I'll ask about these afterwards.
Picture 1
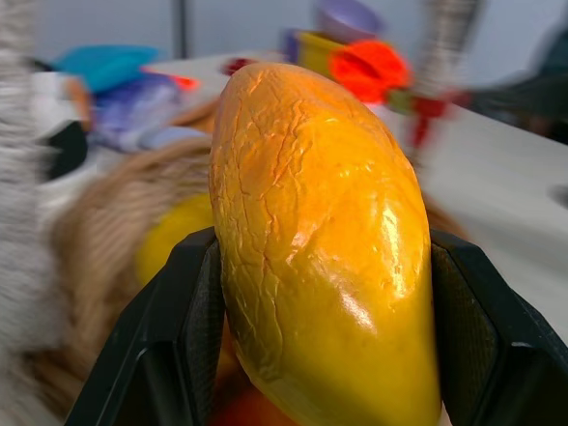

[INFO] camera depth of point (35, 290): 4 in
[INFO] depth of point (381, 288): 3 in
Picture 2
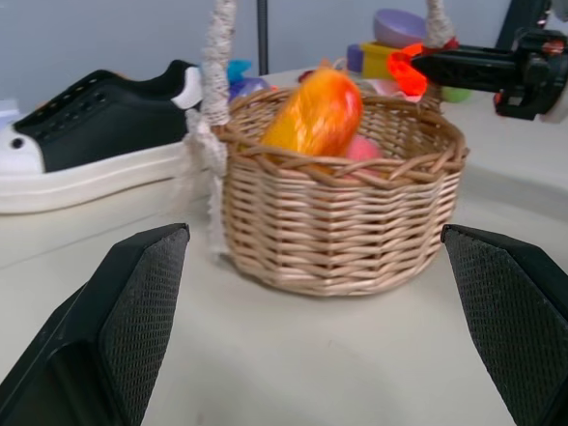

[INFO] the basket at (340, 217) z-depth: 8 in
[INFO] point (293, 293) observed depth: 11 in
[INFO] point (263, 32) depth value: 38 in
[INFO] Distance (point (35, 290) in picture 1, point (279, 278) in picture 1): 3 in
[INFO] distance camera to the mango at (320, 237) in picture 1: 3 in
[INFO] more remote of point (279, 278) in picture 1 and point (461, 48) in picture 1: Point (461, 48) in picture 1
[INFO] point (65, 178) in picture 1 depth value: 11 in
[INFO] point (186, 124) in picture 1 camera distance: 14 in
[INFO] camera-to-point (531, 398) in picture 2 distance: 3 in
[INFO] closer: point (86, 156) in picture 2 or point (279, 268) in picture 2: Point (279, 268) in picture 2
